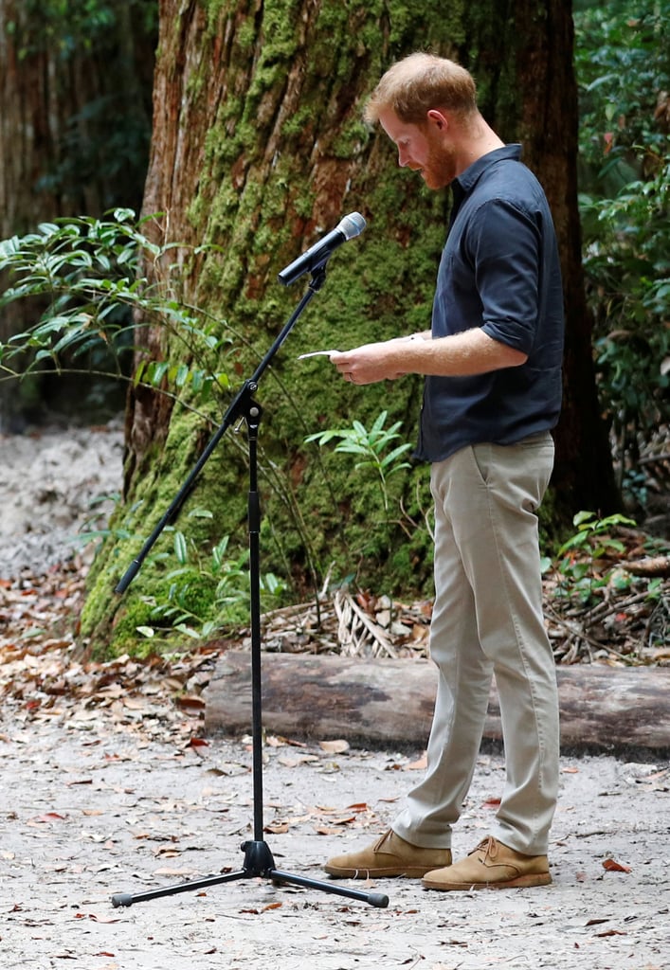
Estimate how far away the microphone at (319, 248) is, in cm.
598.4
